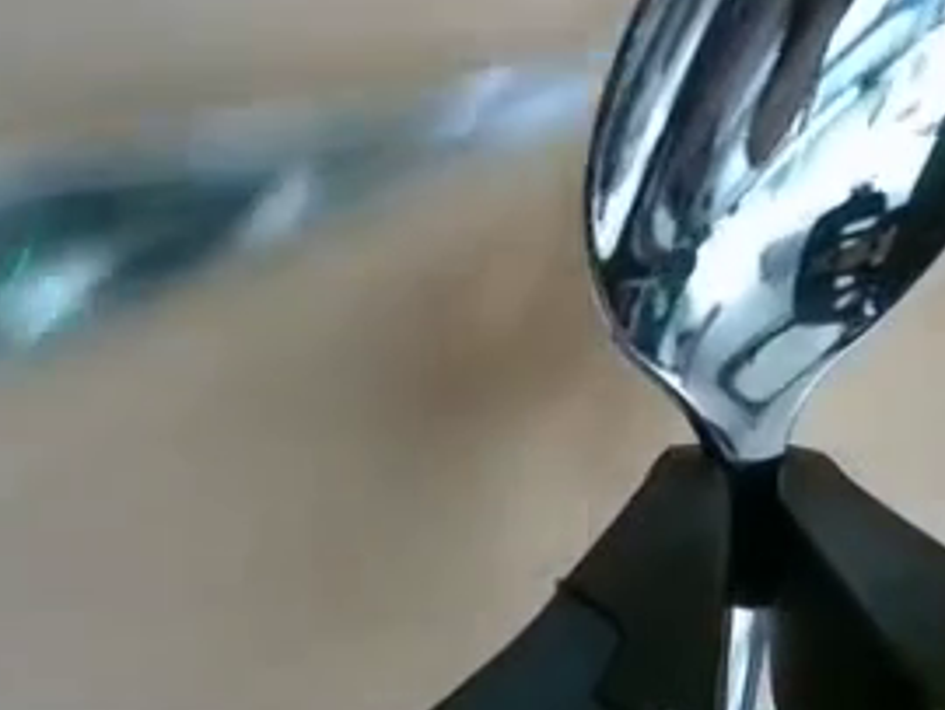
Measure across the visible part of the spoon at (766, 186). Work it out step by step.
Actual size ≈ 3.4 cm
Endpoints: (600, 114), (931, 257)
Size in pixels = √((931 − 600)² + (257 − 114)²) = 361 px
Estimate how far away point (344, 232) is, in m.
0.137
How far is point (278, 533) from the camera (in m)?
0.140
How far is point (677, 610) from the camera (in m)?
0.071
